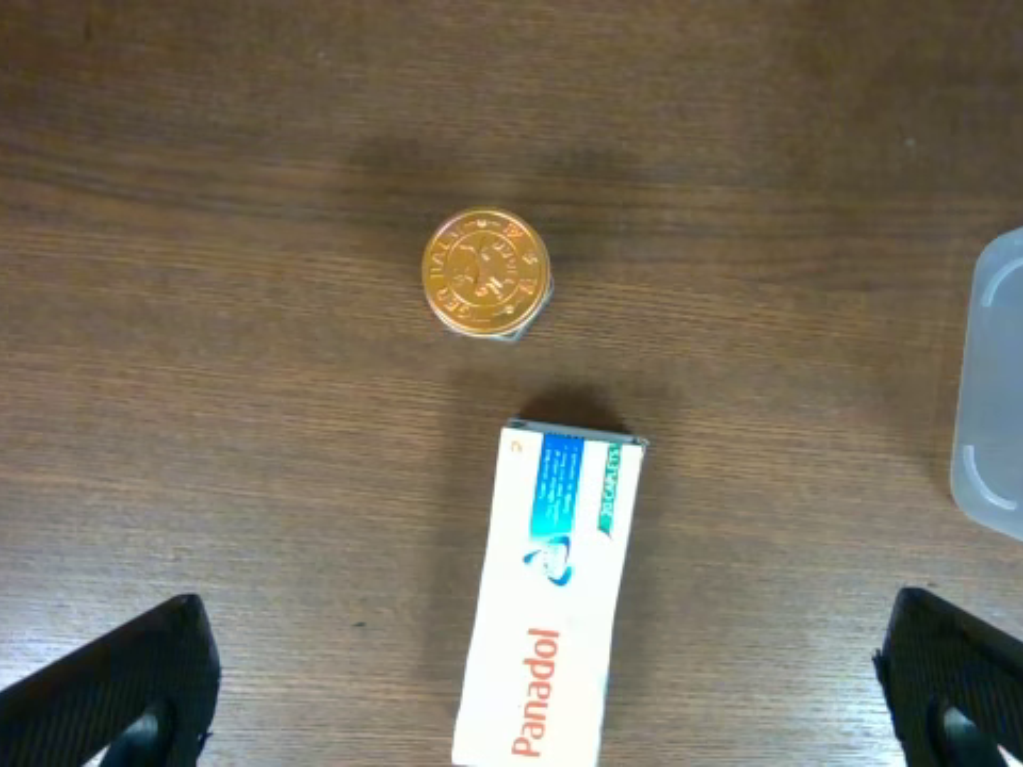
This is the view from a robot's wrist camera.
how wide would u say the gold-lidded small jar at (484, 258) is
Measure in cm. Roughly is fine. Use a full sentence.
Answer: The physical width of the gold-lidded small jar at (484, 258) comes out to 4 cm.
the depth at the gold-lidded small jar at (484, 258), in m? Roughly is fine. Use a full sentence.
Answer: From the viewpoint of this photo, the gold-lidded small jar at (484, 258) is 0.21 m away.
